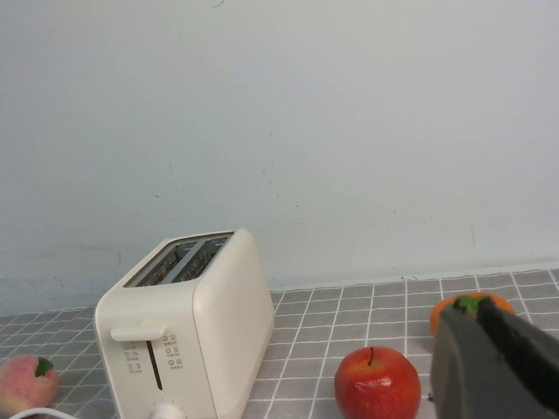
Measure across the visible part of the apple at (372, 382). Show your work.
Physical span ≈ 8.0 cm
Edges: (334, 382), (420, 382)
Apparent span = 420 - 334 = 86 px
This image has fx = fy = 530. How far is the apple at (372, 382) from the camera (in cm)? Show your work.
Depth = focal length * physical span / apparent span = 530 * 8.0 / 86 = 49.3 cm
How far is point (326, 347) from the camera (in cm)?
68.9
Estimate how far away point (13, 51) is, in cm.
85.8
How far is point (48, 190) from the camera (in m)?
0.94
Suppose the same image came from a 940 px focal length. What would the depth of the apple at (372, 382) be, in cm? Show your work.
Depth = focal length * physical span / apparent span = 940 * 8.0 / 86 = 87.4 cm
